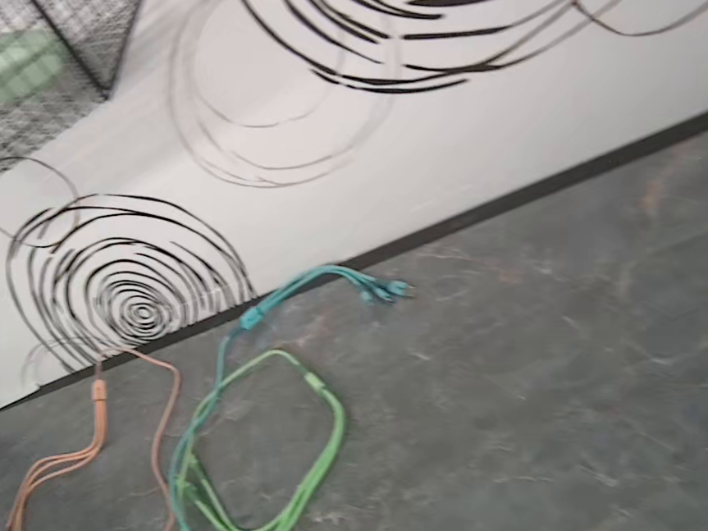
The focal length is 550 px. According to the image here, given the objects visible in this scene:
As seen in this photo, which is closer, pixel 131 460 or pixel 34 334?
pixel 131 460

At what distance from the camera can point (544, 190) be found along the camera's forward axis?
0.558 meters

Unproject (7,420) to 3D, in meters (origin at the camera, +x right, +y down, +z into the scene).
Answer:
(-0.469, 0.201, 0.652)

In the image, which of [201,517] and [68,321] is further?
[68,321]

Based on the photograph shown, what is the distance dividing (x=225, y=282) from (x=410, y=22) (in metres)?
0.311

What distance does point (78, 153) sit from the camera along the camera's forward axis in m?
0.510

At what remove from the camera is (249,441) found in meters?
0.480

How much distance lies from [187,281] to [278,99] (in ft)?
0.764

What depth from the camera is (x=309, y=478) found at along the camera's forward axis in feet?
1.401

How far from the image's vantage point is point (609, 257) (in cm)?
47.0

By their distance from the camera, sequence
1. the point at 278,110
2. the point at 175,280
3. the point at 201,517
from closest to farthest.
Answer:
the point at 201,517 → the point at 278,110 → the point at 175,280

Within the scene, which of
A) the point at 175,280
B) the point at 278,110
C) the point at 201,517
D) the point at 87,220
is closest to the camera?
the point at 201,517

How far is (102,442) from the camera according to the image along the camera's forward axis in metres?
0.550

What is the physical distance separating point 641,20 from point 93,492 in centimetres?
60.3

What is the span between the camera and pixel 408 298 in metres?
0.518

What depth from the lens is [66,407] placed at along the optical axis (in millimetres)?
619

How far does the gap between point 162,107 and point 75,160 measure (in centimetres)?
11.2

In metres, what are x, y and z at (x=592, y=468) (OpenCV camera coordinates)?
(0.131, 0.113, 0.378)

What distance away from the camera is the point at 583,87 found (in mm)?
523

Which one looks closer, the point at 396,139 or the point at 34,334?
the point at 396,139

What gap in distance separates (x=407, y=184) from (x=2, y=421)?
59.8 cm

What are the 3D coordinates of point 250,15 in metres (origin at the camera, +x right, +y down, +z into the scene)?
(-0.086, -0.191, 0.453)

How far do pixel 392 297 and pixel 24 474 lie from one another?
0.467 meters
